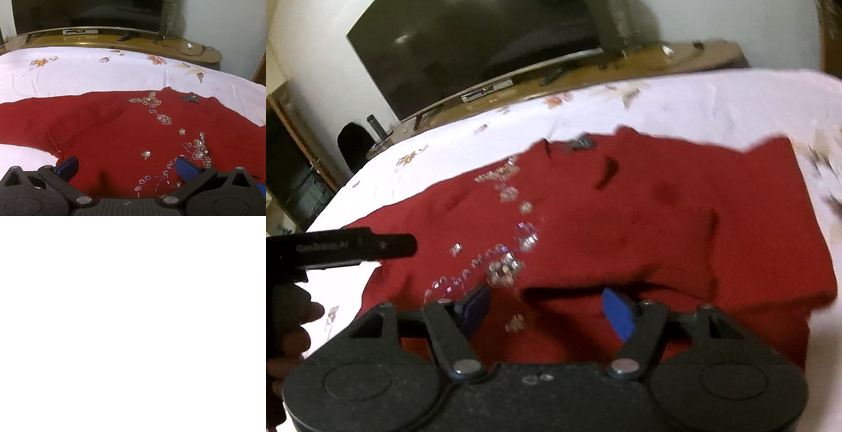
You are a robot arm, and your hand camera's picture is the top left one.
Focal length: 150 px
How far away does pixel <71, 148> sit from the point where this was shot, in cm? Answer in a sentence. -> In camera coordinates, pixel <71, 148> has a depth of 20.3 cm.
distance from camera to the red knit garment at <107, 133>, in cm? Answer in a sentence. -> The depth of the red knit garment at <107, 133> is 22.9 cm.
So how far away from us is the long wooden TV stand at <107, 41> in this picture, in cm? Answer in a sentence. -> The z-distance from the camera to the long wooden TV stand at <107, 41> is 80.4 cm.
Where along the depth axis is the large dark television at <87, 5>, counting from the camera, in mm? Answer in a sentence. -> Measured from the camera, the large dark television at <87, 5> is 734 mm away.
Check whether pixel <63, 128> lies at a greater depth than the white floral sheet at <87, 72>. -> nope
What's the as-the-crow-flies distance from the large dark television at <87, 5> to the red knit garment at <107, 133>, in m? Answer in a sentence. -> The large dark television at <87, 5> and the red knit garment at <107, 133> sit about 0.889 m from each other.
